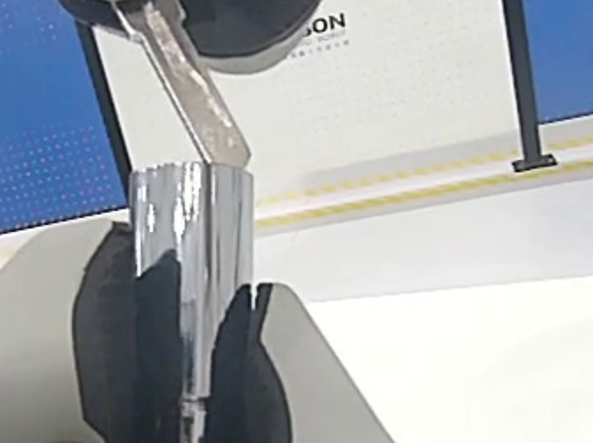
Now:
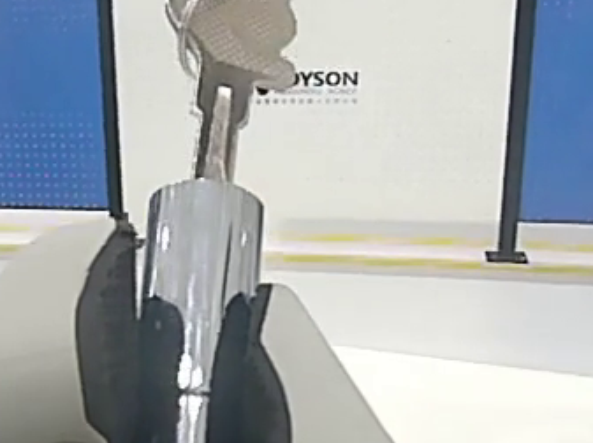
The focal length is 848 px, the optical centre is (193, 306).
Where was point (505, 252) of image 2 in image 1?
[531, 158]
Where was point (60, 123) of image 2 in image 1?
[62, 133]
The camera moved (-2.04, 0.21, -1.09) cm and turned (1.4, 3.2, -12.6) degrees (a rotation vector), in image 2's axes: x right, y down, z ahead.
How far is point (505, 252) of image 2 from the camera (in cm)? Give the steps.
In image 1: (531, 158)
Lens distortion: small
With the camera's turn undone = (531, 158) rotated by (-1.4, -3.2, 12.6) degrees = (498, 252)
Parallax in x = 498 - 505 = -7 px, too small to triangulate
Depth ≈ 300.2 cm
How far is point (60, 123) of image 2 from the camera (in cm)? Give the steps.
In image 1: (62, 133)
Lens distortion: small
With the camera's turn undone = (62, 133) rotated by (-1.4, -3.2, 12.6) degrees = (53, 123)
Parallax in x = 53 - 60 = -7 px, too small to triangulate
Depth ≈ 331.0 cm
